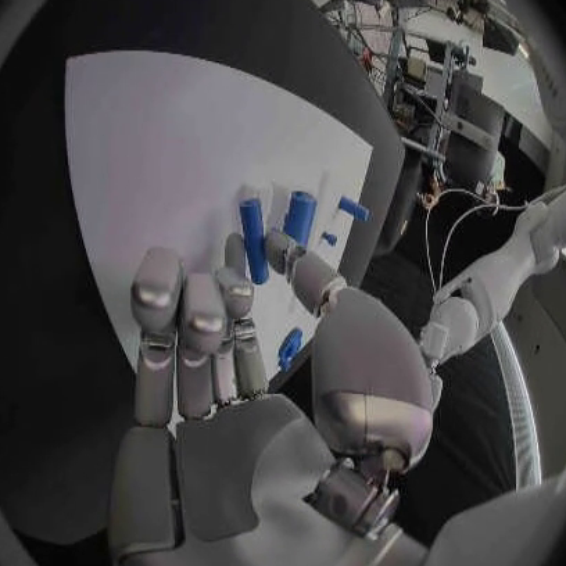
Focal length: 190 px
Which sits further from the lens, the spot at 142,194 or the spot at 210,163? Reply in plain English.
It would be the spot at 210,163.
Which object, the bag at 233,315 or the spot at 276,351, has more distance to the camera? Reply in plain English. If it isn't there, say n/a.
n/a
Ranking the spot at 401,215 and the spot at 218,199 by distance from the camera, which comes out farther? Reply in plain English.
The spot at 401,215 is the farther one.
